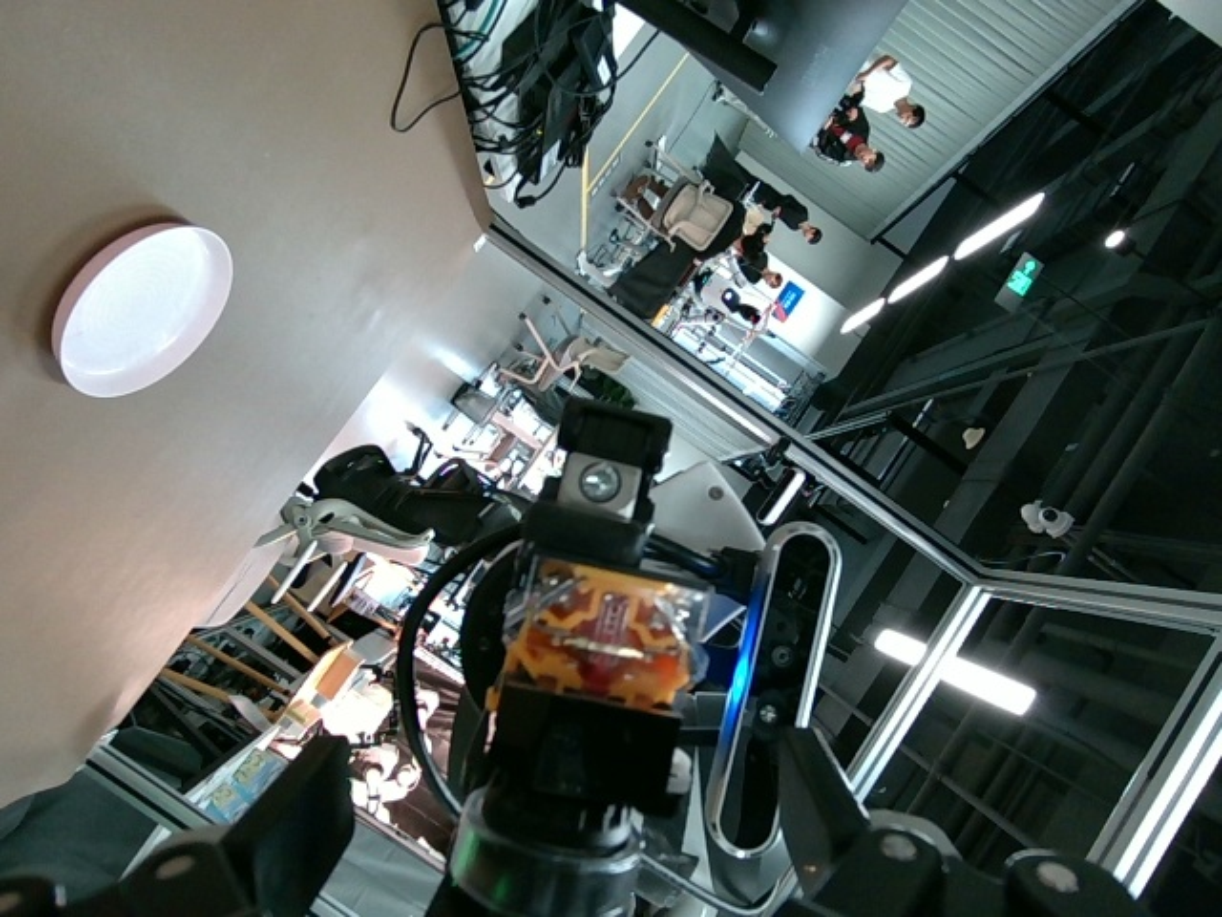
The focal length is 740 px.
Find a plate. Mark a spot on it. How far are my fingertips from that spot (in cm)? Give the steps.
Where the fingertips would meet: pixel (570, 746), depth ≈ 16.4 cm
Plate: pixel (146, 300), depth ≈ 67.2 cm
Forward = object depth − fingertip depth = 67.2 − 16.4 = 50.8 cm
Right of the fingertips ≈ -42.1 cm
Down from the fingertips ≈ -21.4 cm
Distance = √(forward² + right² + down²) = √(50.8² + (-42.1)² + (-21.4)²) = 69.4 cm
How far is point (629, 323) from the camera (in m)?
1.448
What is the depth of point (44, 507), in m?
0.748
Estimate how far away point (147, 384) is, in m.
0.738
